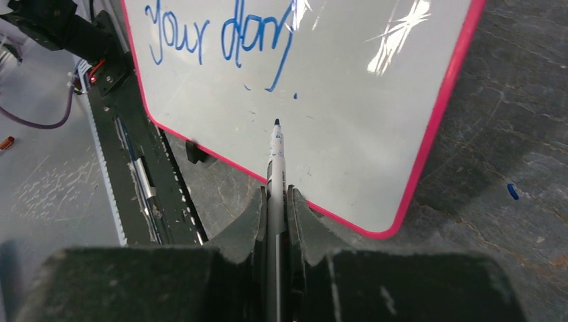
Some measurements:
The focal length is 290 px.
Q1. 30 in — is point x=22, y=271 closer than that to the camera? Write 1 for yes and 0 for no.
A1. 1

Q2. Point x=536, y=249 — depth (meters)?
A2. 0.214 m

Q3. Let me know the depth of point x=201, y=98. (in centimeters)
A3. 30.6 cm

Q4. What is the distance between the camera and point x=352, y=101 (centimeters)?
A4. 20.1 cm

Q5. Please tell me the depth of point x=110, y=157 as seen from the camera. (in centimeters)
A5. 45.9 cm

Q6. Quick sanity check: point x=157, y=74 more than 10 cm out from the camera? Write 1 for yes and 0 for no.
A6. 1

